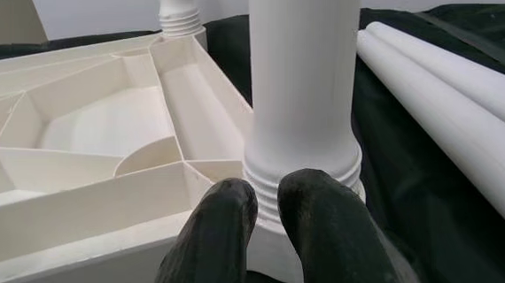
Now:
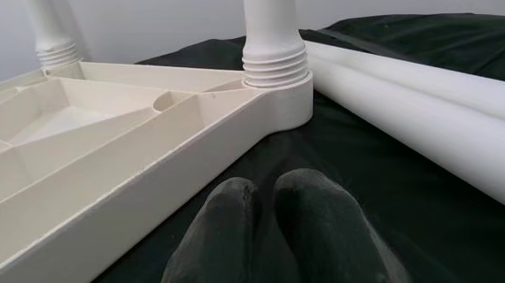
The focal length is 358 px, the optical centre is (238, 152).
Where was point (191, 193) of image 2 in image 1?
hidden
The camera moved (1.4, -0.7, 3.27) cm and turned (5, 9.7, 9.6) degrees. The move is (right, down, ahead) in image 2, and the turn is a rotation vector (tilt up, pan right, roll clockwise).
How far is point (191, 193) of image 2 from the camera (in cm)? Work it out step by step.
In image 1: hidden, so can't triangulate
Depth ≈ 19.5 cm
